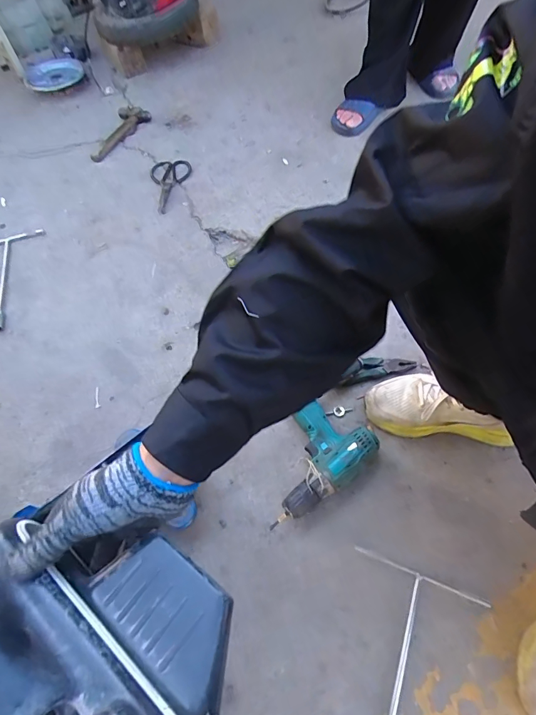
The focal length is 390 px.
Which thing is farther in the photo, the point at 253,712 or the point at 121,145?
the point at 121,145

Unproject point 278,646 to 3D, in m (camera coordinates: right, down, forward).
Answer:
(0.015, 0.392, 0.530)

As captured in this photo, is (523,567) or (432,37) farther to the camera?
(432,37)

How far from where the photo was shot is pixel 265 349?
0.314 m

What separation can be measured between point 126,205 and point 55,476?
26.66 inches

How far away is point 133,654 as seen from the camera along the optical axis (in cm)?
28.0

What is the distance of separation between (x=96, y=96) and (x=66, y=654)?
4.879ft

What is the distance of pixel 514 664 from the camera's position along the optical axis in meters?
0.511

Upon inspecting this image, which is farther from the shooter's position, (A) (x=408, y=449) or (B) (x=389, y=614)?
(A) (x=408, y=449)

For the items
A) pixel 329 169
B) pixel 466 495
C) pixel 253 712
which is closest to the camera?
pixel 253 712

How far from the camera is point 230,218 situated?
3.228ft

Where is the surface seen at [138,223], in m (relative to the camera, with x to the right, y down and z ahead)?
(-0.321, -0.332, 0.966)

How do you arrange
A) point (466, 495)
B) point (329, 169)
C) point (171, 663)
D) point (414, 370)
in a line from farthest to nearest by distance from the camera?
point (329, 169) > point (414, 370) > point (466, 495) > point (171, 663)

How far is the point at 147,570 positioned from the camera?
0.309 metres

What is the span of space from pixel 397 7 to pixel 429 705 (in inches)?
60.09

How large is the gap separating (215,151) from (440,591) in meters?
1.110

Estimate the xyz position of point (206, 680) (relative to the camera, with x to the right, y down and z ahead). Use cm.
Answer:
(-4.3, 22.5, 27.2)

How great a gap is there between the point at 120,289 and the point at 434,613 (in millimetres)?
816

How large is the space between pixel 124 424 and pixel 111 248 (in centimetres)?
44.2

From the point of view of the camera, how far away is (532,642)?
1.679 ft

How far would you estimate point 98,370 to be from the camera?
761 mm

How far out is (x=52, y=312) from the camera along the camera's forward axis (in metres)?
0.835

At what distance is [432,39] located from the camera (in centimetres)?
116.7
